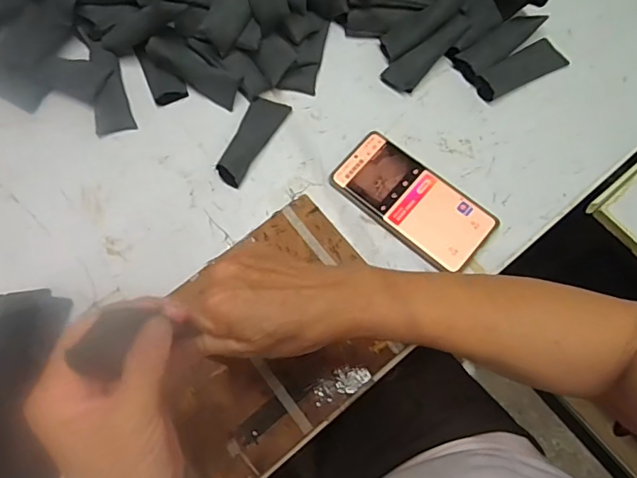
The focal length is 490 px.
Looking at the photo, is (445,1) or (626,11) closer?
(445,1)

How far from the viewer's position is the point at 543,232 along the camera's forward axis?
47.6cm

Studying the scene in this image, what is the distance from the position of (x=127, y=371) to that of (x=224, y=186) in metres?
0.298

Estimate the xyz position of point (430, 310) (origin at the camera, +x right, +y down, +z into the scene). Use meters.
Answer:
(0.069, 0.044, 0.298)

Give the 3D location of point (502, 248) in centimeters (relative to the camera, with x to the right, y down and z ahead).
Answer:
(17.9, 1.0, 47.2)

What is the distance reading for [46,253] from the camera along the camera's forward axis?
0.498 meters

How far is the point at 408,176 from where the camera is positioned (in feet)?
1.603

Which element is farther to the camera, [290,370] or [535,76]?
[535,76]

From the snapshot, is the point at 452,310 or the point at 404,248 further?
the point at 404,248

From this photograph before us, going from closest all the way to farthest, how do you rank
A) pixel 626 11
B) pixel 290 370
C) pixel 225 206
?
pixel 290 370 < pixel 225 206 < pixel 626 11

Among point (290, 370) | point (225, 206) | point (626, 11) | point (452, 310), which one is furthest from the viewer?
point (626, 11)

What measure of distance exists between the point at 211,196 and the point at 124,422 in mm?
305

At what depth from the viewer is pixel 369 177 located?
0.492 metres

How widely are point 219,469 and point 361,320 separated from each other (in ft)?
0.714

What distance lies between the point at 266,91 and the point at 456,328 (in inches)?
13.94

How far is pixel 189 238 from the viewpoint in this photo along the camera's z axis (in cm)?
49.1

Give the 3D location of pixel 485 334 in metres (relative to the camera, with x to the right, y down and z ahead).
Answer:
(0.104, 0.059, 0.304)

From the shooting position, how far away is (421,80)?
53.4 centimetres

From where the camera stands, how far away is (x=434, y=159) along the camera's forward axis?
50.6 centimetres

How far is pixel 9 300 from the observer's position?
0.482 m

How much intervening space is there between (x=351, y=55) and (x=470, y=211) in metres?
0.226

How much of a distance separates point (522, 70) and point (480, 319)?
0.345 m

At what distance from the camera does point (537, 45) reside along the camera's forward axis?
53.3 centimetres
